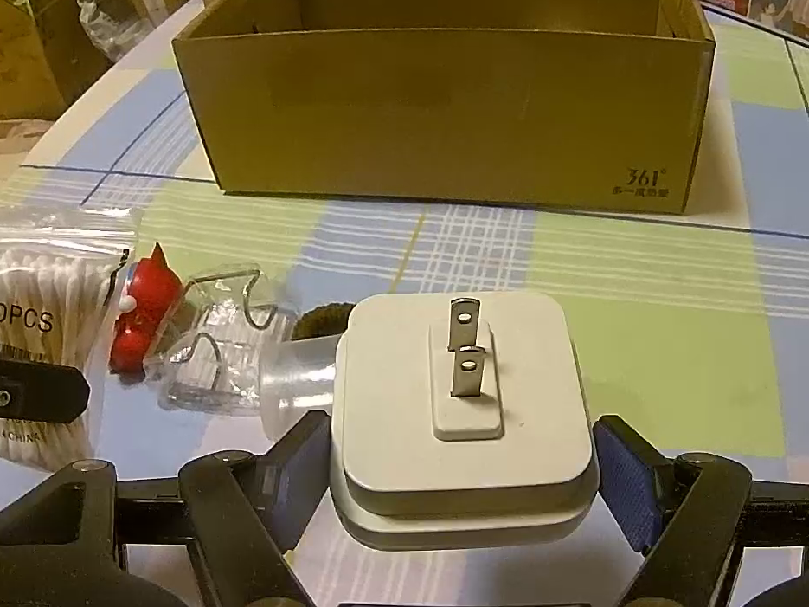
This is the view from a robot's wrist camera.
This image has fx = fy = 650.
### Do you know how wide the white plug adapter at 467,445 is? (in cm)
roughly 5.1 centimetres

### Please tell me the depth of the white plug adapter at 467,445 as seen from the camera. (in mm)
roughly 120 millimetres

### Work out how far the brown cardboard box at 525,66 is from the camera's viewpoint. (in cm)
roughly 34.9 centimetres

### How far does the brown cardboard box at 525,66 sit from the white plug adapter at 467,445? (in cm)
roughly 27.5 centimetres

